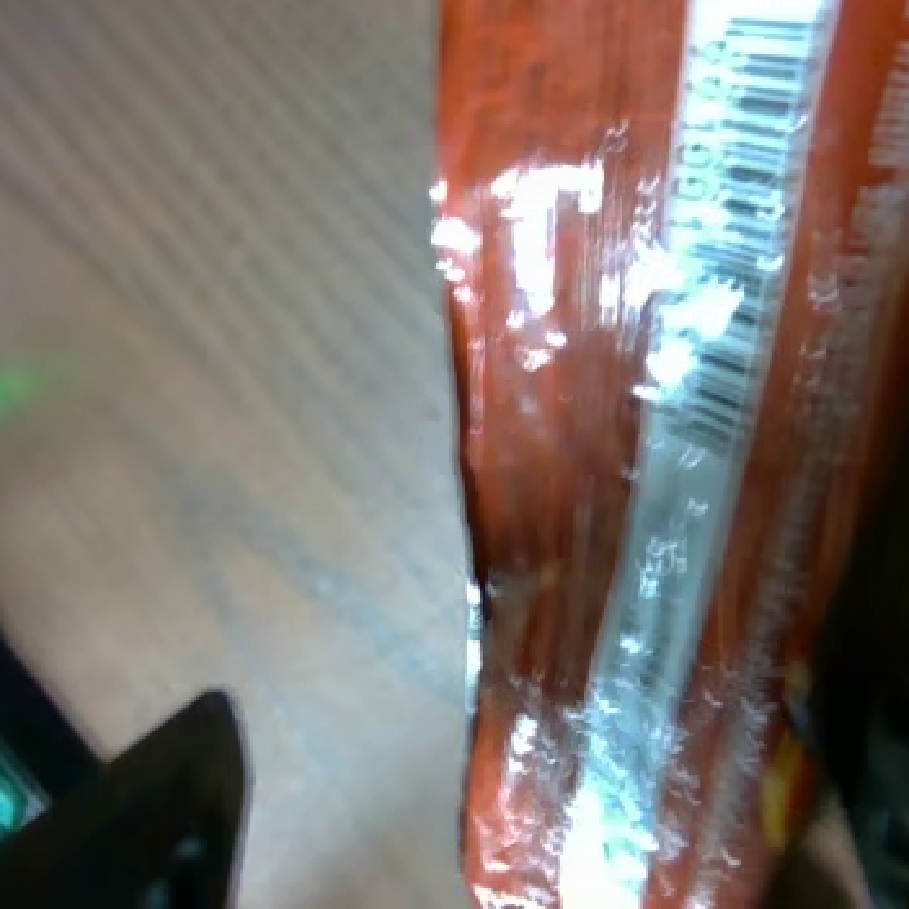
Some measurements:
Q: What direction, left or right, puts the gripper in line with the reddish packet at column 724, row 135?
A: right
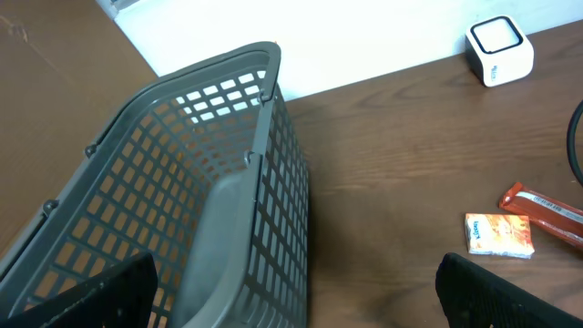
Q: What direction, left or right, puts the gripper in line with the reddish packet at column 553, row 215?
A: right
